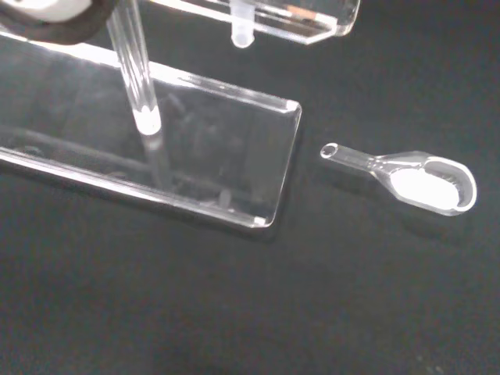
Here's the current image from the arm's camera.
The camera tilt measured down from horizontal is 69 deg.
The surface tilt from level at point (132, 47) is 88 deg.
